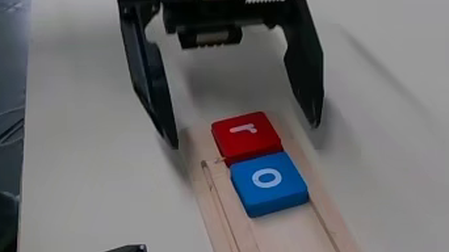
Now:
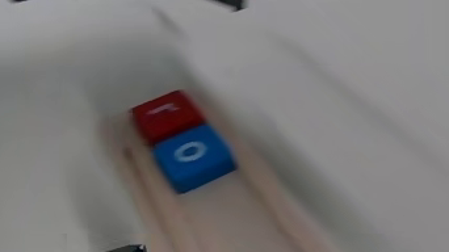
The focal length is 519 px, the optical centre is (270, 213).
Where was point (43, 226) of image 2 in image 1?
[117, 228]
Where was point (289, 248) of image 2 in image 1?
out of view
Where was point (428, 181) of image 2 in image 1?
out of view
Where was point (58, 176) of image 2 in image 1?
[135, 179]
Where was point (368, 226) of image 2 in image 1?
out of view
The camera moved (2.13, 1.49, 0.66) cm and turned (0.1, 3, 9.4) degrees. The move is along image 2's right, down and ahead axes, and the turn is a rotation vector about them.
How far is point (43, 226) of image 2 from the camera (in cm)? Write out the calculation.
Match in image 1: (117, 228)
Lens distortion: small
Without the rotation = (117, 228) rotated by (-0.1, -3, -9.4) degrees = (92, 257)
Shift in x = 92 - 43 = 49 px
Pixels from centre = 92 - 270 = -178 px
Depth = (focal length * move right - pixels from centre * move ahead) / shift = (519 * 2.13 - (-178) * 0.66) / 49 = (1105.47 - (-117.48)) / 49 = 1222.95 / 49 = 25.0 cm
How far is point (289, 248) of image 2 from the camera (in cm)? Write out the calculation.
Match in image 1: out of view, so can't triangulate
Depth by eye ~ 22.1 cm
